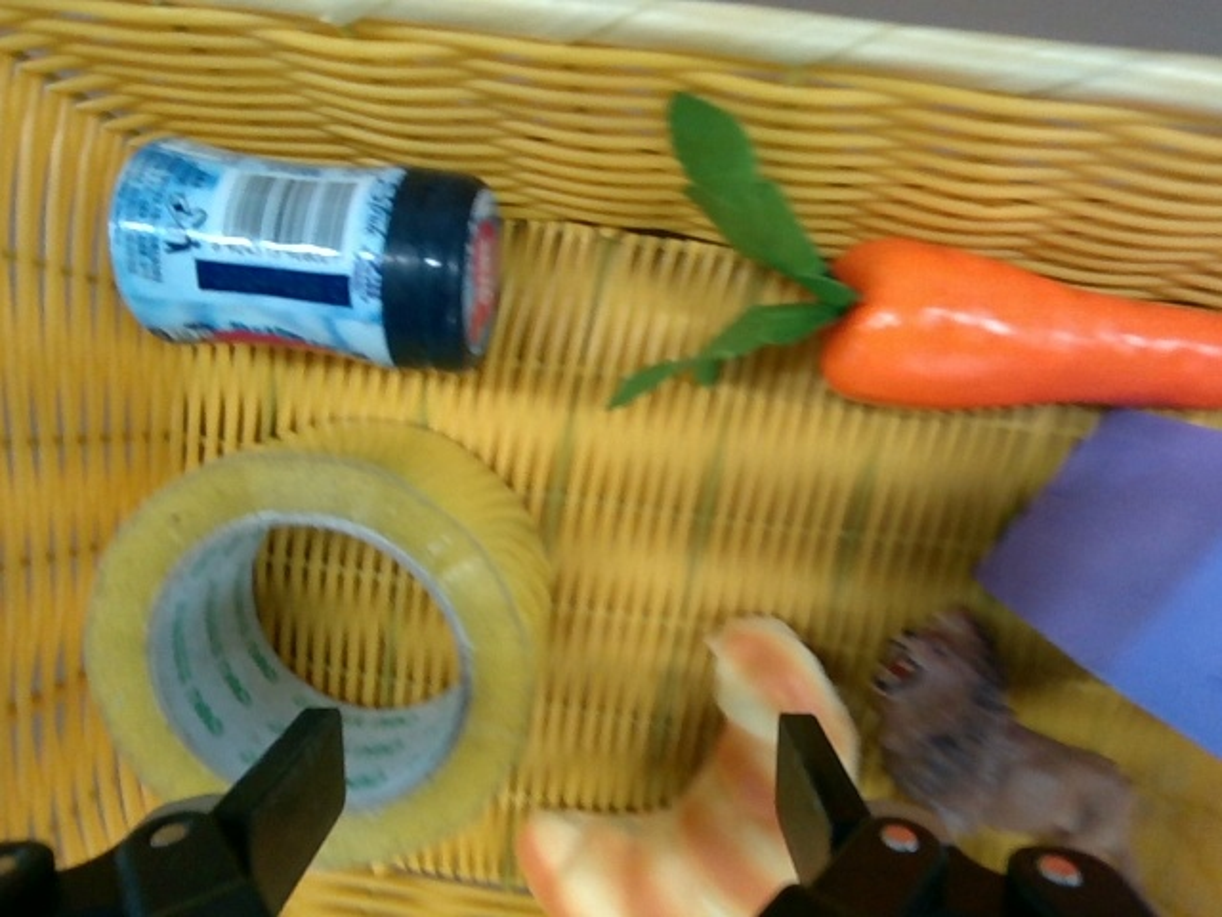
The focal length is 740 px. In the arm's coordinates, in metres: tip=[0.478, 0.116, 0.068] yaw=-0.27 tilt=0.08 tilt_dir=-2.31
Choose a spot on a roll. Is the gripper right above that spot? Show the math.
Roll: at (316, 640)
Where the gripper would land: (586, 616)
Offset right in the picture ≈ -0.087 m
Offset up in the picture ≈ -0.011 m
Picture right, in the arm's axes = (cos(yaw), sin(yaw)) = (cos(-0.27), sin(-0.27)) = (0.964, -0.267)
Picture up, in the arm's axes = (-sin(yaw), cos(yaw)) = (0.267, 0.964)
Move = offset right · picture right + offset up · picture up = -0.087 · (0.964, -0.267) + (-0.011) · (0.267, 0.964) = (-0.087, 0.013) m
Goal = tip + move = (0.478, 0.116) + (-0.087, 0.013) = (0.391, 0.129) m
Distance to move = √((-0.087)² + 0.013²) = 0.088 m
Lined up (within 0.02 m)? 0.088 ≥ 0.02, so no
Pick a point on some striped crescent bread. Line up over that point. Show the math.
Striped crescent bread: at (718, 803)
Where the gripper would land: (586, 616)
Offset right in the picture ≈ 0.039 m
Offset up in the picture ≈ -0.048 m
Picture right, in the arm's axes = (cos(yaw), sin(yaw)) = (cos(-0.27), sin(-0.27)) = (0.964, -0.267)
Picture up, in the arm's axes = (-sin(yaw), cos(yaw)) = (0.267, 0.964)
Move = offset right · picture right + offset up · picture up = 0.039 · (0.964, -0.267) + (-0.048) · (0.267, 0.964) = (0.025, -0.057) m
Goal = tip + move = (0.478, 0.116) + (0.025, -0.057) = (0.503, 0.059) m
Distance to move = √(0.025² + (-0.057)²) = 0.062 m
Lined up already (within 0.02 m)? 0.062 ≥ 0.02, so no
